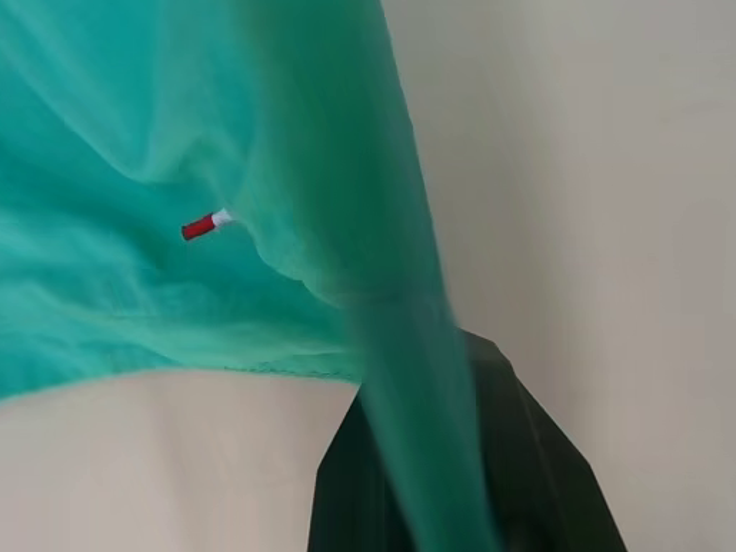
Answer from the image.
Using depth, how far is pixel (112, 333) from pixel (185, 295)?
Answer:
about 0.027 m
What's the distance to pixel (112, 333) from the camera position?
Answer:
about 0.133 m
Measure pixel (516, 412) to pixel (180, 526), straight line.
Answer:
about 0.124 m
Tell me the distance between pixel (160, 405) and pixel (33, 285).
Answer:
about 0.044 m
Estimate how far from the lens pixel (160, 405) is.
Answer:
about 0.154 m
